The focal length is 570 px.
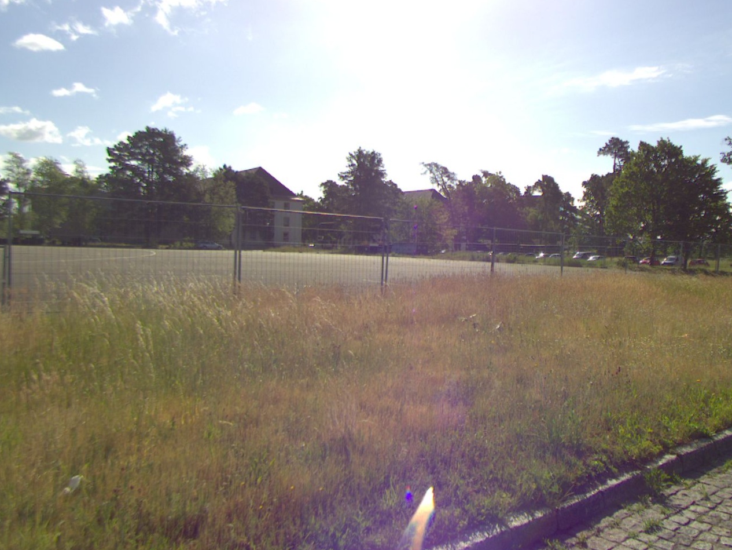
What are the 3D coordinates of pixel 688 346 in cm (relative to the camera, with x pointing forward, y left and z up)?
(722, -422, -90)

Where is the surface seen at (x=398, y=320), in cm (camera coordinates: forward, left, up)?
(778, -46, -59)

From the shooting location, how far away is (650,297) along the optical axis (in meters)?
10.8

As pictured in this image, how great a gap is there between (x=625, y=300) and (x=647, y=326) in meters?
1.67

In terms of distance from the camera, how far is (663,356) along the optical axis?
255 inches

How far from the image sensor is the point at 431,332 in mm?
7316

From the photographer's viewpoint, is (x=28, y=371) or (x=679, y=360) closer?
(x=28, y=371)

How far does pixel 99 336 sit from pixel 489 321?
481 centimetres

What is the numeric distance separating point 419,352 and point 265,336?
176 centimetres

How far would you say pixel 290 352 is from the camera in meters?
5.86

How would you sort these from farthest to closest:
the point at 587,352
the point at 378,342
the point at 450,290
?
the point at 450,290 > the point at 378,342 > the point at 587,352

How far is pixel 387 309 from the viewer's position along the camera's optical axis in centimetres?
930

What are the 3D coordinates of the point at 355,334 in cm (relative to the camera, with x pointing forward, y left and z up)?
(704, 12, -69)

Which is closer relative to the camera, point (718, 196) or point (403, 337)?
point (403, 337)

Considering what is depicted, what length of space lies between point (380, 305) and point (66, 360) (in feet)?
17.1

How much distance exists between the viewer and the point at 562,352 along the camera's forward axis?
6.30m

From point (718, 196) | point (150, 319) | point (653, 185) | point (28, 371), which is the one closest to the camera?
point (28, 371)

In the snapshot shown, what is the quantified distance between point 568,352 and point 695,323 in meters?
3.13

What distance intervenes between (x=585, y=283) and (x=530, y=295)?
6.26 feet

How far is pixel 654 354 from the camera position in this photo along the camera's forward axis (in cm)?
626

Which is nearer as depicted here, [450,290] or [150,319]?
[150,319]

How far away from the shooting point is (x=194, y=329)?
5802 mm

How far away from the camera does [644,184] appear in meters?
50.4
